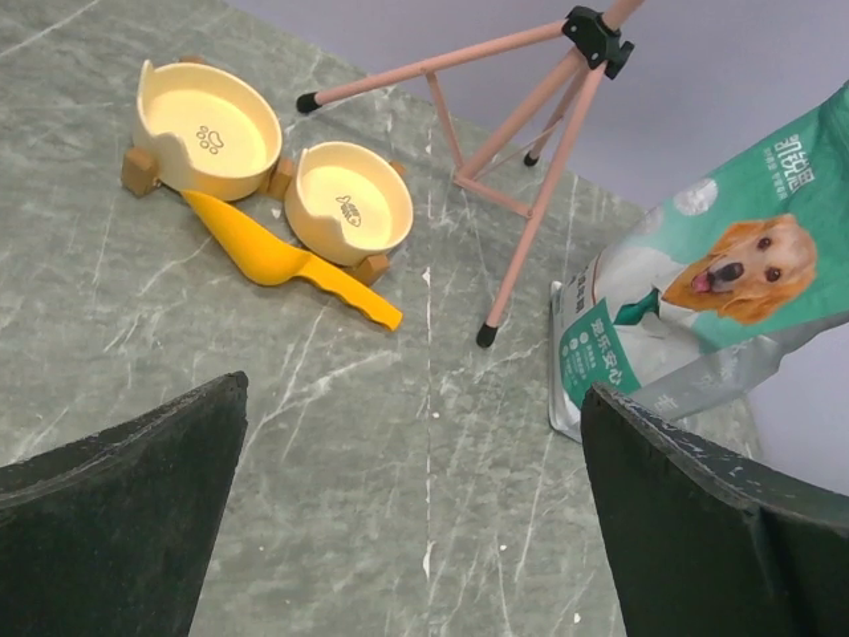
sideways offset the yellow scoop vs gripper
Left by 14.0 centimeters.
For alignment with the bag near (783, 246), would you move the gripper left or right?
Right.
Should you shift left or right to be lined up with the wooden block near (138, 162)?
Left.
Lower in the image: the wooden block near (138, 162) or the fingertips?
The fingertips.
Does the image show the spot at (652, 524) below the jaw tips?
Yes.
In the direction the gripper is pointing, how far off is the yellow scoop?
Around 27.2 centimeters.
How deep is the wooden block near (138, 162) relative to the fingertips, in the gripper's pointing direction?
Around 31.4 centimeters.
